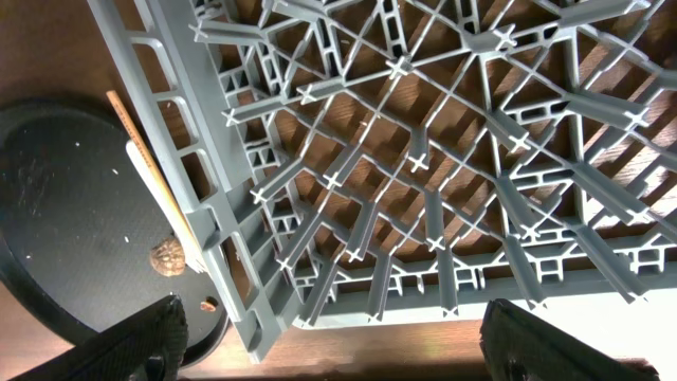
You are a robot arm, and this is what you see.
Q: Work out how far the spot at x=113, y=111 is from the camera's viewpoint.
A: It's 13.7 inches away.
Q: Work out how far the spot at x=501, y=352 is from the camera's viewpoint.
A: It's 3.4 inches away.
Q: Work out how far the spot at x=251, y=268 is from the camera's viewpoint.
A: It's 11.6 inches away.
Q: Work out how far the spot at x=47, y=38 is from the camera's viewpoint.
A: It's 13.2 inches away.
Q: Work out how far the spot at x=61, y=217 is from the camera's viewpoint.
A: It's 16.6 inches away.
Q: Work out how far the spot at x=300, y=326 is from the camera's viewpoint.
A: It's 13.5 inches away.
Q: Estimate how far from the lens the spot at x=625, y=275 is.
A: The depth is 8.2 inches.
Q: How far apart are the spot at x=61, y=217 and the spot at x=501, y=352 in real space, point to point?
A: Around 19.9 inches.
